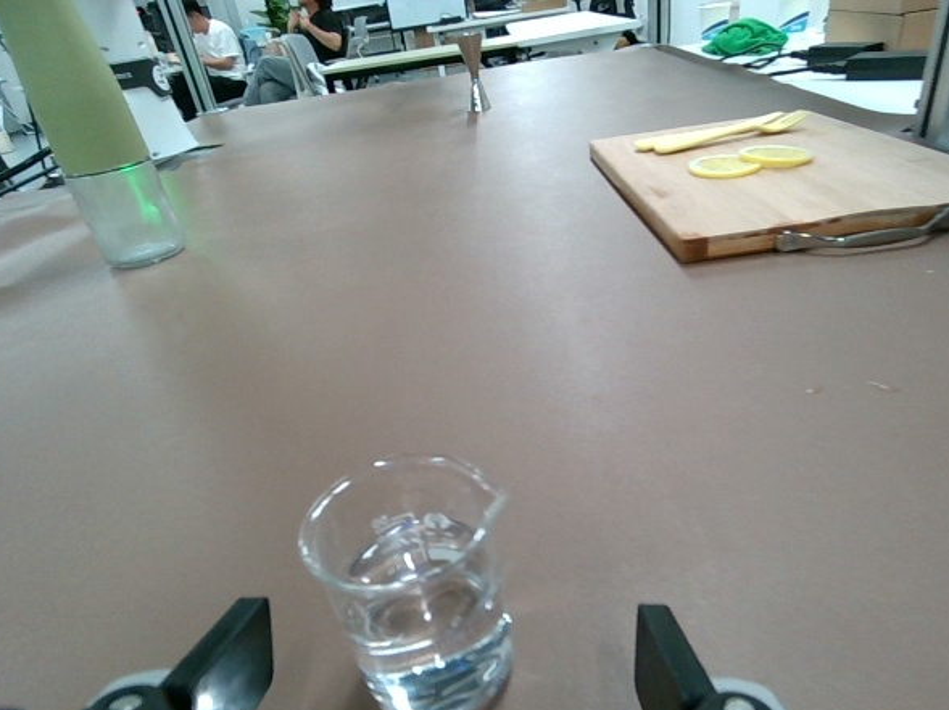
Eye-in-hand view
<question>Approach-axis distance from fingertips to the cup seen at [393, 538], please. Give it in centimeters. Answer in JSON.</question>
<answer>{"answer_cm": 4}</answer>
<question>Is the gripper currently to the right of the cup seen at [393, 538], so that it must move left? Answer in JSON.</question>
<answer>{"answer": true}</answer>
